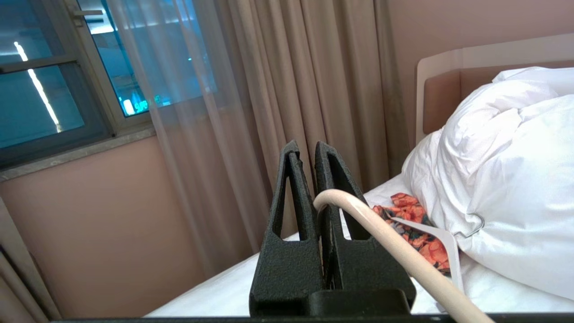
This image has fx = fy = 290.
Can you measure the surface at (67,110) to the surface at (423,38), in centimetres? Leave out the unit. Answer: 207
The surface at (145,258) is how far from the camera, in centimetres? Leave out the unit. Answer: 157
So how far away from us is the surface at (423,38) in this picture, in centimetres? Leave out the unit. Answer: 184
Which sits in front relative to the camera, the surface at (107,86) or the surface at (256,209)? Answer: surface at (107,86)
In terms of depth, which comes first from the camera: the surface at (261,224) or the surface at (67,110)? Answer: surface at (67,110)
